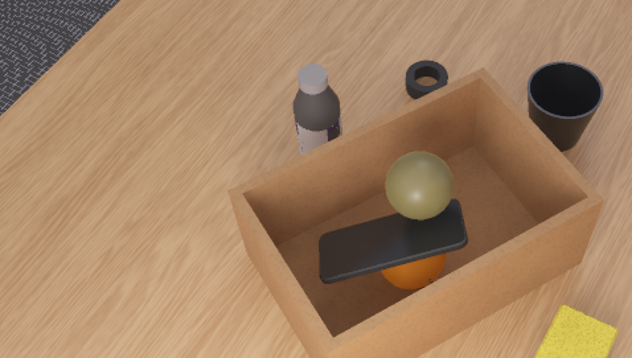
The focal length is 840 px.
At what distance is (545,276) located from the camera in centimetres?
84.6

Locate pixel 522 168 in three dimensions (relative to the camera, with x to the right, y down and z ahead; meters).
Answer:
(0.220, -0.012, 0.878)

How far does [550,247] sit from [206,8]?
1.928 ft

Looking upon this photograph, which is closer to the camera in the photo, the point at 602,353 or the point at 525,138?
the point at 602,353

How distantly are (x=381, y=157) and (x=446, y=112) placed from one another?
0.277 feet

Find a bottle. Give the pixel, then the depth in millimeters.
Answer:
(316, 108), 872 millimeters

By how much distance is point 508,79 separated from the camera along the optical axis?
3.376 feet

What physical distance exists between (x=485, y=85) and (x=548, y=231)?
7.41 inches

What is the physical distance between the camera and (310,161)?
0.833 metres

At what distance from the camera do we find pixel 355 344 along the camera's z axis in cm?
72.3

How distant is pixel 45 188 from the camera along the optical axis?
0.991 m

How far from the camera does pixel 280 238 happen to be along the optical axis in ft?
2.976

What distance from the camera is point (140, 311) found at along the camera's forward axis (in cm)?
88.6

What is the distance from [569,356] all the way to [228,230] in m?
0.390

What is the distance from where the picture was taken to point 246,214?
2.625 ft

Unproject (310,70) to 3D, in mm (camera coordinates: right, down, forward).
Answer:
(-6, -110, 862)

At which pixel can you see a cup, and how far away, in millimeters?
(563, 98), 969 millimeters

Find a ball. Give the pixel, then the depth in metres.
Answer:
[419, 185], 0.777 metres
